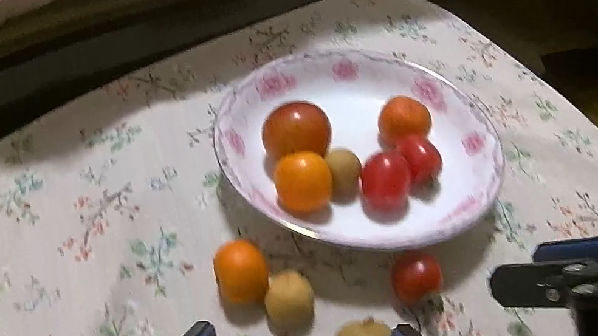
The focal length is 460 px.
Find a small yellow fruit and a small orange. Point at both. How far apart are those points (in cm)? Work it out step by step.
Small yellow fruit: at (288, 299), depth ~ 21.6 cm
Small orange: at (241, 272), depth ~ 21.7 cm
Offset in the image plane ~ 2.6 cm
Depth offset = 21.7 - 21.6 = 0.1 cm
Distance = sqrt(offset in the image plane**2 + depth offset**2) = sqrt(2.6**2 + 0.1**2) = 2.6 cm
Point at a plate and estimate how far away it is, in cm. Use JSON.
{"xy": [349, 85], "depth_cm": 32.8}
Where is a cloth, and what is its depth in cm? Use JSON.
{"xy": [72, 242], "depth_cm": 24.6}
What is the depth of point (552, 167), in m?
0.309
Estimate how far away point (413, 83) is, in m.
0.320
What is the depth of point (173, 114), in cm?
32.1
